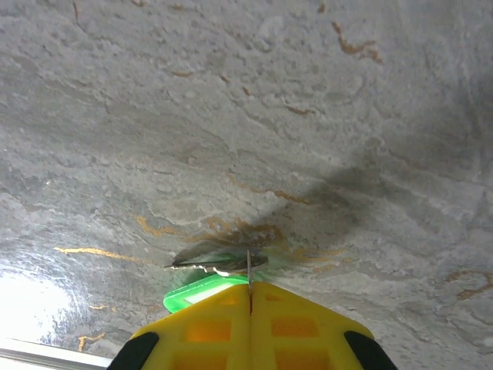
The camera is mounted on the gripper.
Side of the green tag @ x=192, y=293 the gripper is on (as seen in the image): right
To line up with the toothed key @ x=216, y=264, the gripper should sidestep left.
